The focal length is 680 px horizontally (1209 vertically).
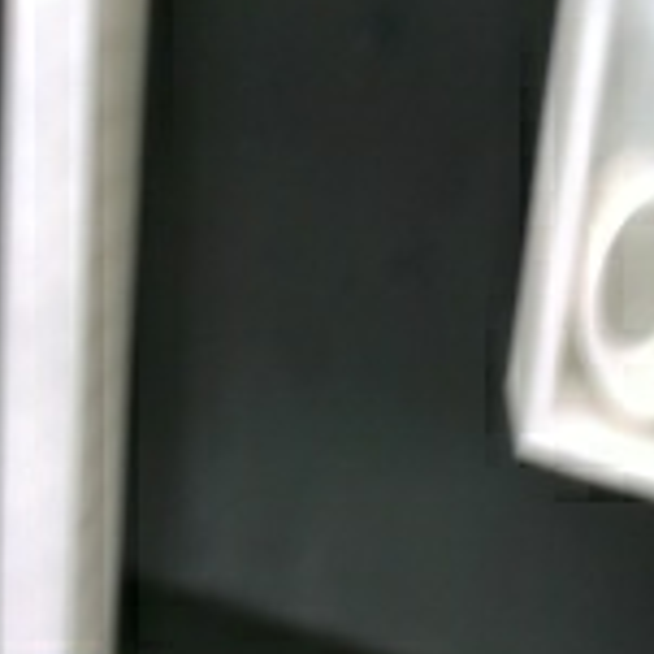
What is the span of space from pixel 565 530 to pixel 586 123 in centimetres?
7.5

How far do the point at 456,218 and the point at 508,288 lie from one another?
1.8 centimetres

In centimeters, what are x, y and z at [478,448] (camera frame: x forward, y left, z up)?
(19.4, -4.4, -2.0)

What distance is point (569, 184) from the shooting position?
0.498 ft

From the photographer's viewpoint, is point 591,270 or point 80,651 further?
point 80,651

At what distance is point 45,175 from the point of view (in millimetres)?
170

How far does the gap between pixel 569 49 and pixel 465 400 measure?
6.0 cm

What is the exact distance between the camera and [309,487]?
0.669ft

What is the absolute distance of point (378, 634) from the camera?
207mm

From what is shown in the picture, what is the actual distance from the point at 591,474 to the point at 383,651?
6.9 cm

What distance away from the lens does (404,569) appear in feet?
0.666

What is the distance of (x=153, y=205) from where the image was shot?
19.8cm

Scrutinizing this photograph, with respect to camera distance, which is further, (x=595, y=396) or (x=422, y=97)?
(x=422, y=97)

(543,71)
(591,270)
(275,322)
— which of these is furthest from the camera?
(275,322)

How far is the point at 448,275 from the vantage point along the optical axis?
188mm

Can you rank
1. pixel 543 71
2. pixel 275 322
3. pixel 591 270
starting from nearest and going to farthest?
pixel 591 270 < pixel 543 71 < pixel 275 322

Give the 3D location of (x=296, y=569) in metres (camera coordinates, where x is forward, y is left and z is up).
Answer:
(0.208, 0.009, -0.042)

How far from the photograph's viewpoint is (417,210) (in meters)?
0.187

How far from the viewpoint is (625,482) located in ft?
0.619

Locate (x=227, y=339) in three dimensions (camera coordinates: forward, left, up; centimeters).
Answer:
(20.1, 2.9, -0.2)

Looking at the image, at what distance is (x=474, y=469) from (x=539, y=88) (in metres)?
0.063

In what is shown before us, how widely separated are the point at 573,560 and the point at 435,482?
43mm

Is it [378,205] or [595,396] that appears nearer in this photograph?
[595,396]
